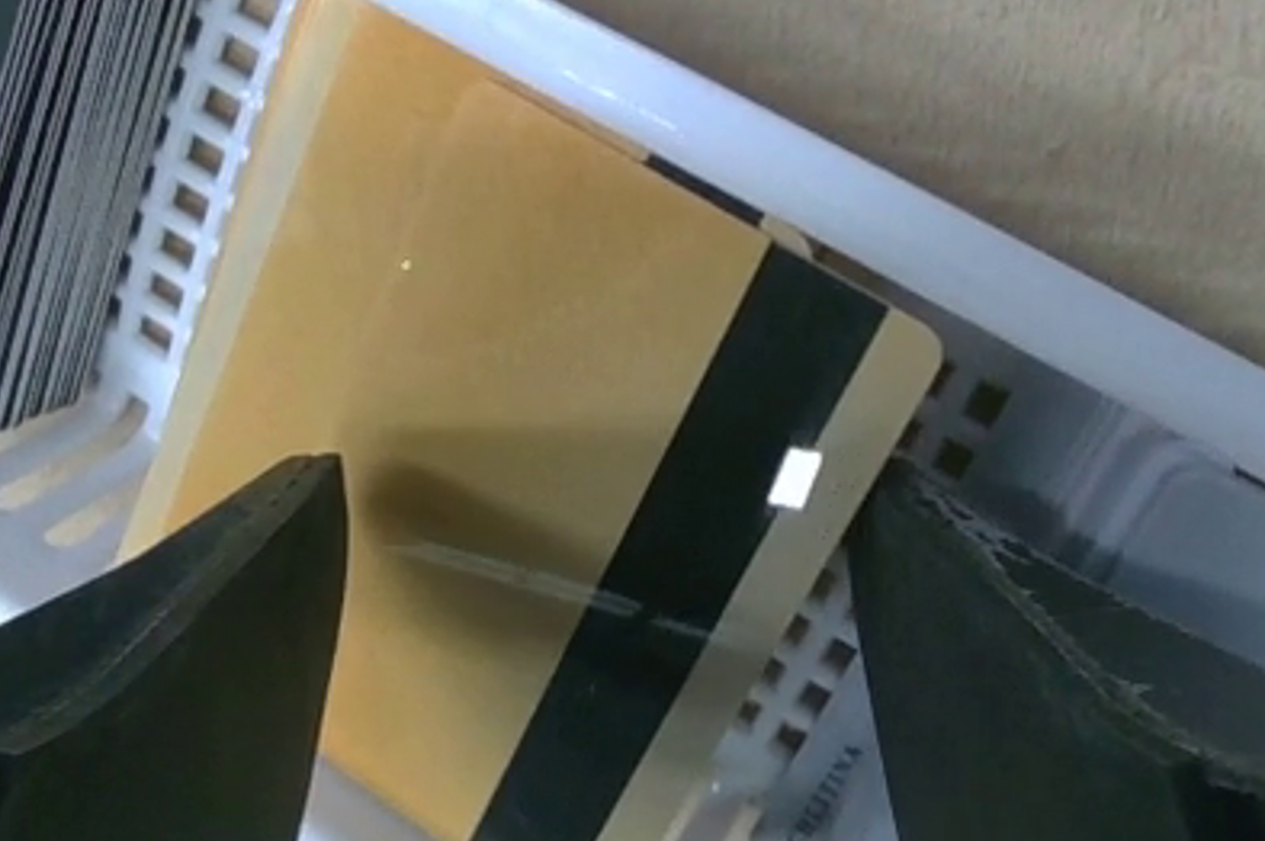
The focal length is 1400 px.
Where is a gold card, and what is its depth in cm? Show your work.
Location: (608, 396)
Endpoints: (200, 315), (774, 638)
Size in pixels = √((774 − 200)² + (638 − 315)²) = 659 px
Actual size ≈ 7.4 cm
Depth = focal length × actual size ÷ size in pixels = 1400 × 7.4 ÷ 659 = 15.7 cm
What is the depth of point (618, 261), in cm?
14.0
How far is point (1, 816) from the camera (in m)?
0.064
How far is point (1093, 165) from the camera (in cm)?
15.0
